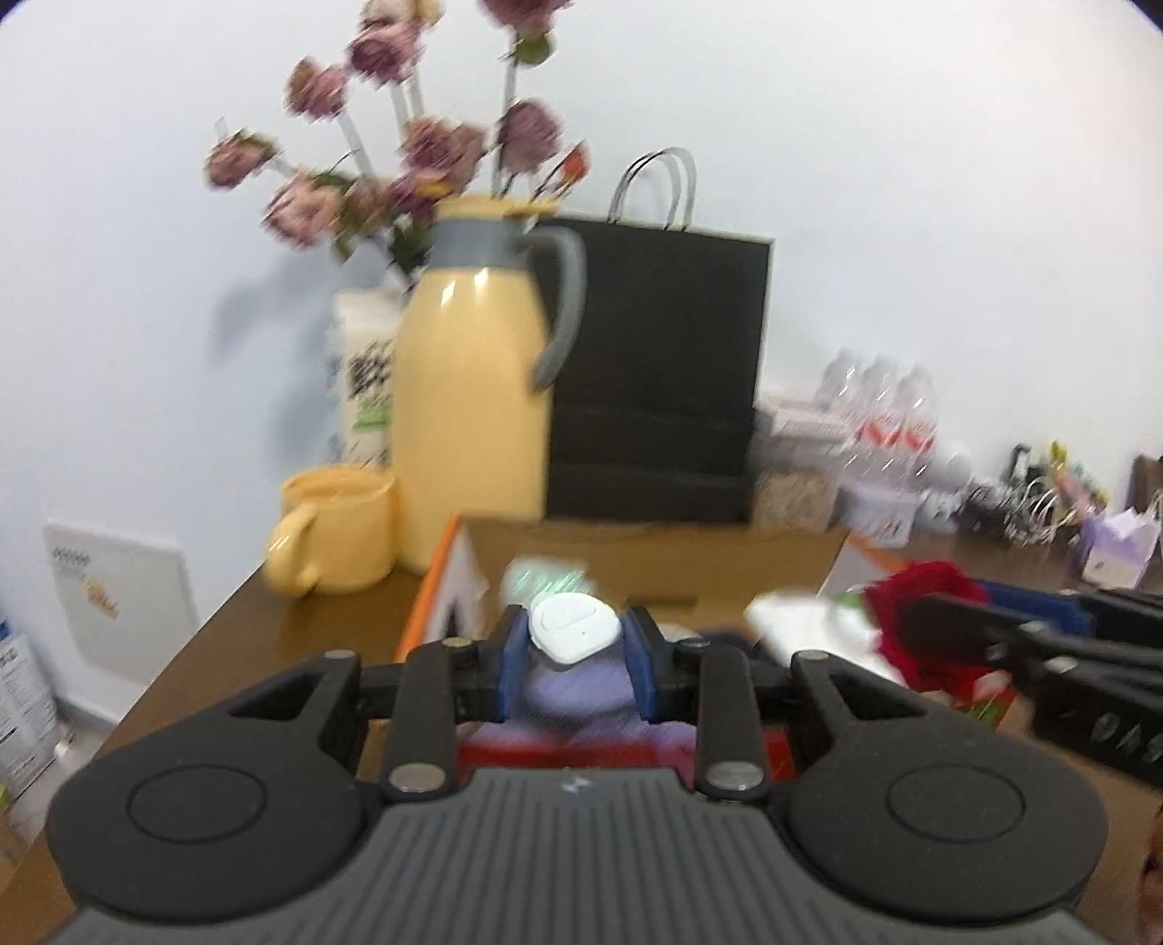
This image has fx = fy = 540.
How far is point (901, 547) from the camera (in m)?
0.597
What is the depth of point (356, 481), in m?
0.444
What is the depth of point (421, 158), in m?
0.387
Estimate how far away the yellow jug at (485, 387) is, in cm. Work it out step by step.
Physical span ≈ 12.9 cm
Opposite edges: (395, 371), (550, 400)
Apparent span = sqrt((550 - 395)^2 + (400 - 371)^2) = 158 px
Depth = focal length * physical span / apparent span = 540 * 12.9 / 158 = 44.1 cm
